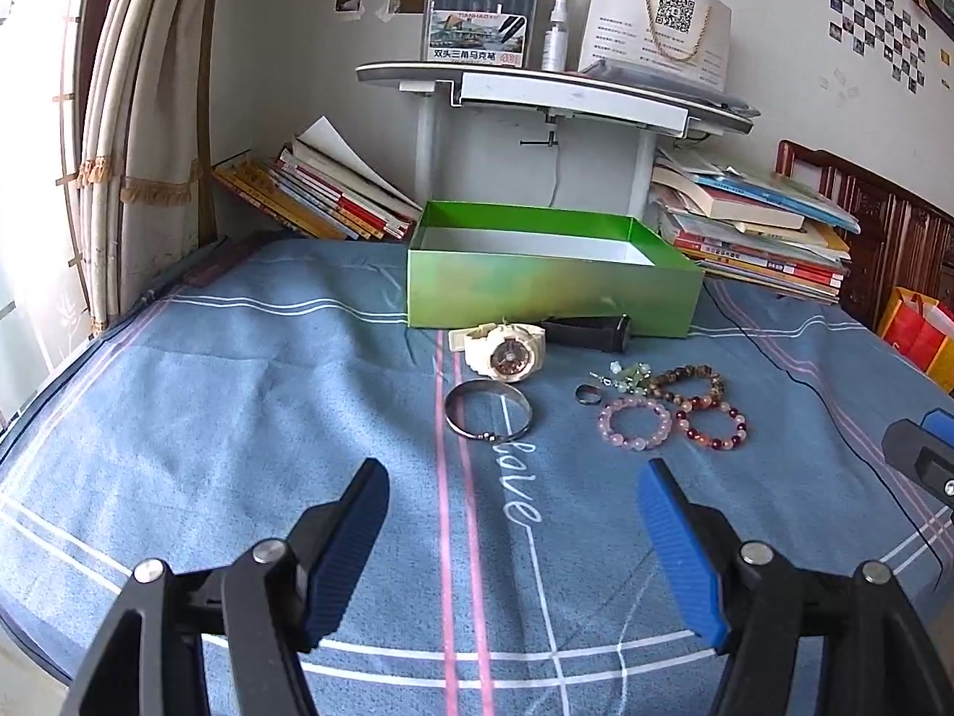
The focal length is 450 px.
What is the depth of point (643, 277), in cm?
38.5
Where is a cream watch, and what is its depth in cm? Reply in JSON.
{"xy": [501, 351], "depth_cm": 32.1}
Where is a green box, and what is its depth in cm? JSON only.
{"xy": [480, 263], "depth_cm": 36.3}
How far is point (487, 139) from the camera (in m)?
0.668
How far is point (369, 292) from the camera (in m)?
0.447
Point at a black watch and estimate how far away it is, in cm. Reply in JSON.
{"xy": [605, 335], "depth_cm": 37.2}
